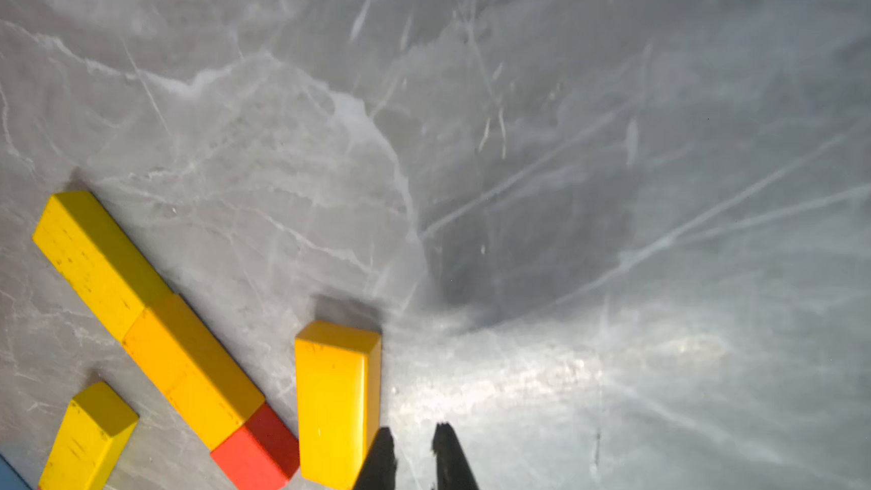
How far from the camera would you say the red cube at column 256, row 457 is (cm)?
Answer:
about 15 cm
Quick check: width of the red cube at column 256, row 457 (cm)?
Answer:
about 3 cm
